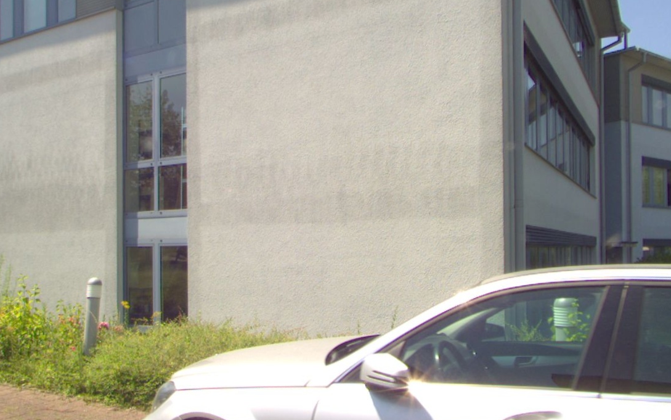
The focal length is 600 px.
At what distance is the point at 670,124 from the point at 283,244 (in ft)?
83.5

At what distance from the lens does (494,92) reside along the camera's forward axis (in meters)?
8.74

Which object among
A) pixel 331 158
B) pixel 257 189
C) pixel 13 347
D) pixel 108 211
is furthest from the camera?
pixel 108 211

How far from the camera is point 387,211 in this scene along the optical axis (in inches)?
370

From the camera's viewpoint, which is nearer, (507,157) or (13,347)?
(13,347)

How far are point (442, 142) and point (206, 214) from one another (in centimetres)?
451

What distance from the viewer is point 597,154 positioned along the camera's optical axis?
21378 millimetres

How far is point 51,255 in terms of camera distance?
13.0 meters

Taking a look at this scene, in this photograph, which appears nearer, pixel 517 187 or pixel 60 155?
pixel 517 187

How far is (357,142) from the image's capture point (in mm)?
9665

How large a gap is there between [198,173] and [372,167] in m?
3.48

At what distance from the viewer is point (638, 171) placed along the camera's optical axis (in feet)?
82.7

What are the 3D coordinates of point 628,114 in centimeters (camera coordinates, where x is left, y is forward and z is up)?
(-1134, 2486, 356)

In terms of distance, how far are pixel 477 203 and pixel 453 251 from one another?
74 centimetres

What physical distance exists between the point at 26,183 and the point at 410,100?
9.33 m

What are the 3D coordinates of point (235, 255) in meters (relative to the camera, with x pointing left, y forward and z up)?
(1.79, 10.67, -0.77)

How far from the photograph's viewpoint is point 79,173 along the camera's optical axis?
499 inches

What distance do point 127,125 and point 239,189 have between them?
3.31 m

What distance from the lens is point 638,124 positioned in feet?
83.3

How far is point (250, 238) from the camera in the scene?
416 inches

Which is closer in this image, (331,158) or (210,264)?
(331,158)

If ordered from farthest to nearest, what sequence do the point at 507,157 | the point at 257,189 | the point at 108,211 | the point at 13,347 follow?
the point at 108,211
the point at 257,189
the point at 507,157
the point at 13,347

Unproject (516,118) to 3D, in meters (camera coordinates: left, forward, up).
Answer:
(-2.56, 8.95, 1.25)
